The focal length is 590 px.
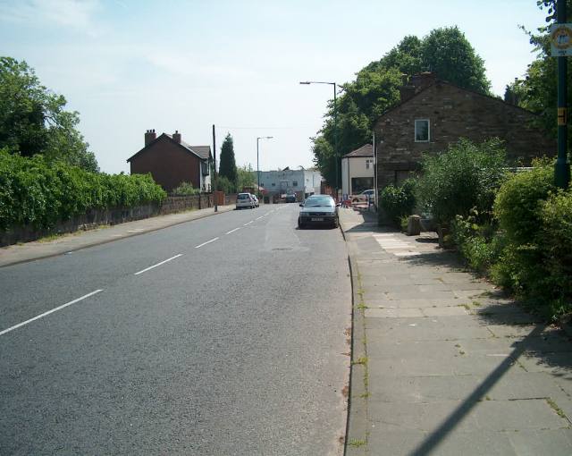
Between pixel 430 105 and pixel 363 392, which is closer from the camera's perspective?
pixel 363 392

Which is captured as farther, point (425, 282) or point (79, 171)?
point (79, 171)

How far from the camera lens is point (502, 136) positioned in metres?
30.3

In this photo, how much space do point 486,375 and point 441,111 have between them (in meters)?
26.9

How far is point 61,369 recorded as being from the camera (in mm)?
6098

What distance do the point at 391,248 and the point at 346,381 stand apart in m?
12.1

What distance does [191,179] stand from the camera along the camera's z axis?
7625cm

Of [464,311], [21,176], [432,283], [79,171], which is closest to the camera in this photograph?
[464,311]

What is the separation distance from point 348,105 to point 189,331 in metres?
60.5

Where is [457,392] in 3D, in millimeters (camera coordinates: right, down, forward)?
(1441, 1388, 4980)

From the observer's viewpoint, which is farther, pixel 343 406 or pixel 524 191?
pixel 524 191

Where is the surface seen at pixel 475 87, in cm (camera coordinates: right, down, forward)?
(2079, -1541, 6475)

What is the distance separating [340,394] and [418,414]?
895mm

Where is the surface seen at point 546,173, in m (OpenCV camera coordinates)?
(3.79, -0.80, 8.62)

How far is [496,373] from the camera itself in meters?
5.41

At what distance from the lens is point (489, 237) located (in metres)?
12.4

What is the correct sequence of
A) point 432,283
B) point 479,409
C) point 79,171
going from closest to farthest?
point 479,409 → point 432,283 → point 79,171

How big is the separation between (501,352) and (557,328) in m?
1.15

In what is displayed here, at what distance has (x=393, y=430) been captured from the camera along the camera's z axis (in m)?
4.32

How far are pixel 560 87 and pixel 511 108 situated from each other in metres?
23.9

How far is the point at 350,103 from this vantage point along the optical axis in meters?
65.2

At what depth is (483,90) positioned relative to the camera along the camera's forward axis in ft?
216

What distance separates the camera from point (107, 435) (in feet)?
14.5
